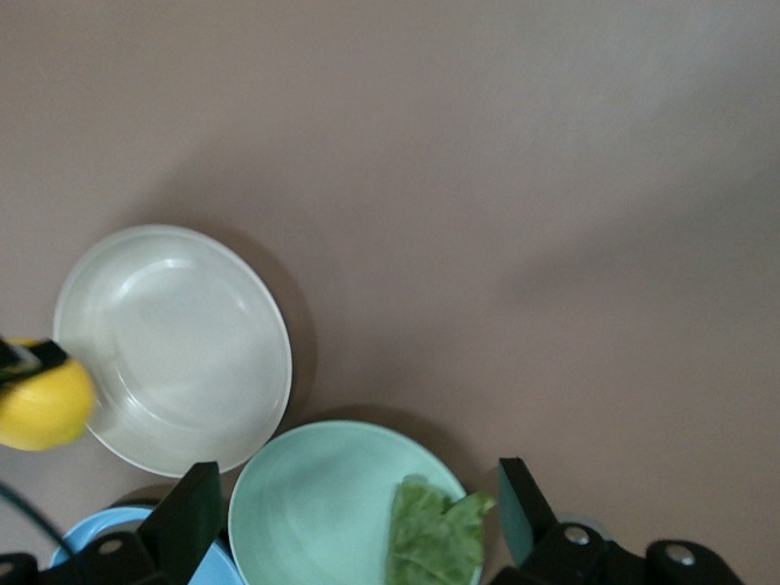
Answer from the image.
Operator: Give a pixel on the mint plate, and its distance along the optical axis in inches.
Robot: (311, 500), 14.9 inches
